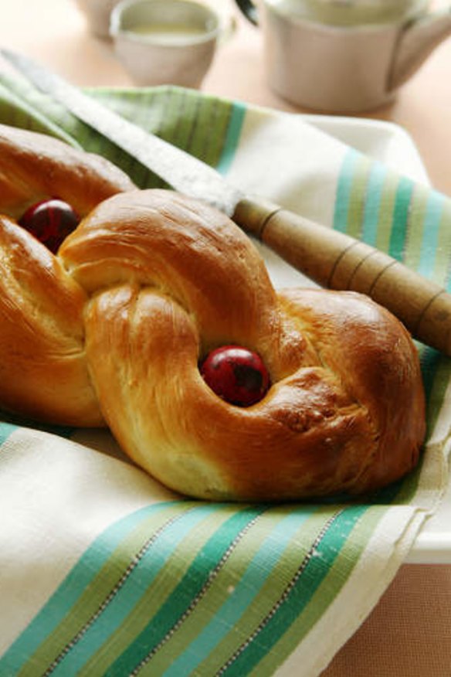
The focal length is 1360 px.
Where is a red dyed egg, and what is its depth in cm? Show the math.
Location: (235, 375)
Endpoints: (205, 358), (266, 392)
Apparent size = √((266 − 205)² + (392 − 358)²) = 70 px
True size ≈ 4.0 cm
Distance = focal length × true size / apparent size = 1360 × 4.0 / 70 = 77.7 cm
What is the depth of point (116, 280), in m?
0.834
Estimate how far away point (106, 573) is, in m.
0.728
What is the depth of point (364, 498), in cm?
80.8
